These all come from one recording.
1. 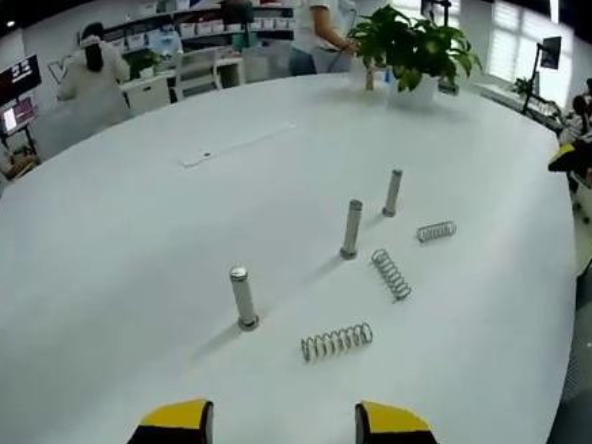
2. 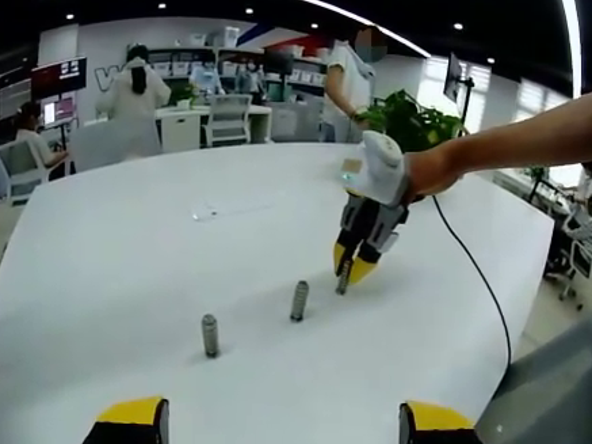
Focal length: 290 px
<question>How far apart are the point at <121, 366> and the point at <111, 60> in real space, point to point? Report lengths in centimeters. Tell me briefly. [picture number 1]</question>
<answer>About 251.8 cm.</answer>
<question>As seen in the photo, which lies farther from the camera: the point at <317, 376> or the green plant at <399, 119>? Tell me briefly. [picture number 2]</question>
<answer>The green plant at <399, 119> sits farther back.</answer>
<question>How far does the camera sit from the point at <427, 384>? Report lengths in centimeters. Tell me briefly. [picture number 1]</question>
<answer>Close to 16.4 cm.</answer>
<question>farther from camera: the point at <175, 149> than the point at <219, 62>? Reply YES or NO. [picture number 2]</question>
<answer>NO</answer>
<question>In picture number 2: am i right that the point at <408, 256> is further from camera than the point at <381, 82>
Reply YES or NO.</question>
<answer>NO</answer>
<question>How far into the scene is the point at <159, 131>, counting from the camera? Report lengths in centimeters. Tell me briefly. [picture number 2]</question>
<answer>I'd estimate 263.8 cm.</answer>
